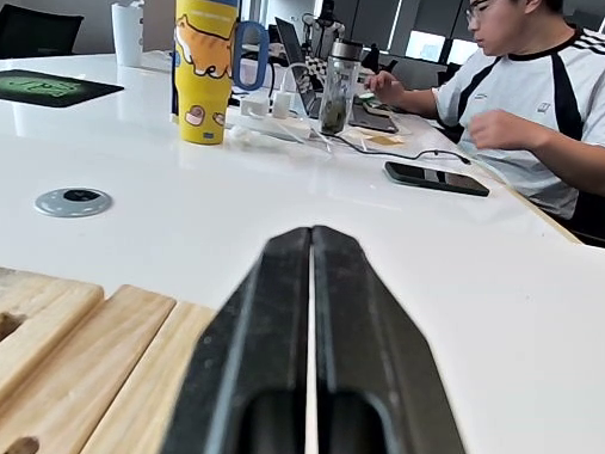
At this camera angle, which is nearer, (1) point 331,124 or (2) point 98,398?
(2) point 98,398

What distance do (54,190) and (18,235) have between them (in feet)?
0.251

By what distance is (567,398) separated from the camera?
222mm

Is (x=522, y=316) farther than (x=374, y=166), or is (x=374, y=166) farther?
(x=374, y=166)

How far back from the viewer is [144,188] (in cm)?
38.6

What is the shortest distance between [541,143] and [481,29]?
0.360 meters

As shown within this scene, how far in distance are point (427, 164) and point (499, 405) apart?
0.542m

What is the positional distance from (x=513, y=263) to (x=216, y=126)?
0.447 metres

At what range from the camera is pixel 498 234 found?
439 millimetres

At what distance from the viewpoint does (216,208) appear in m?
0.371

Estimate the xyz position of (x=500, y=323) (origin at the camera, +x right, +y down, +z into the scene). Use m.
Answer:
(0.153, 0.074, 0.281)

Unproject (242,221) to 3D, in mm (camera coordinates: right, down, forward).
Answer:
(-59, -5, 357)

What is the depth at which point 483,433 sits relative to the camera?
191 mm

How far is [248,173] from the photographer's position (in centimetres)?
48.0

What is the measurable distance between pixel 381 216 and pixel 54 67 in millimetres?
955

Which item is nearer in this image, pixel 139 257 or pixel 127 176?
pixel 139 257

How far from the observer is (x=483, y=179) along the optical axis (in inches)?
26.52

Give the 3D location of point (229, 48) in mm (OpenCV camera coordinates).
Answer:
(-105, -258, 523)

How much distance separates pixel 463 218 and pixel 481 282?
159 millimetres

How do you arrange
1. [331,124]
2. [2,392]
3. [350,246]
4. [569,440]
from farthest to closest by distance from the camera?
[331,124]
[569,440]
[2,392]
[350,246]

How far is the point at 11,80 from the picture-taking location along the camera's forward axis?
70.6cm

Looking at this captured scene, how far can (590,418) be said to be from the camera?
21.1 cm

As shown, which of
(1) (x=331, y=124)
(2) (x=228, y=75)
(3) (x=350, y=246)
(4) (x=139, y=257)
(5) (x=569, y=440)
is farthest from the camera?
(1) (x=331, y=124)
